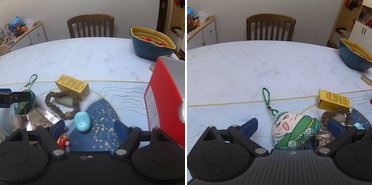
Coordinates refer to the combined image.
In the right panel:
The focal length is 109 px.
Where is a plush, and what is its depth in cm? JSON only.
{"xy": [294, 131], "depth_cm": 14.6}
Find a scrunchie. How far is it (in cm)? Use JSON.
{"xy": [336, 113], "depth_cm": 20.3}
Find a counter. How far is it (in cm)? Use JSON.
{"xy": [235, 68], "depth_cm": 27.1}
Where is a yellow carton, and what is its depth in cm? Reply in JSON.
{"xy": [333, 100], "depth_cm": 21.9}
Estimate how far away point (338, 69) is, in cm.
37.4
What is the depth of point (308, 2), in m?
0.80
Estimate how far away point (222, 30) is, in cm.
76.3
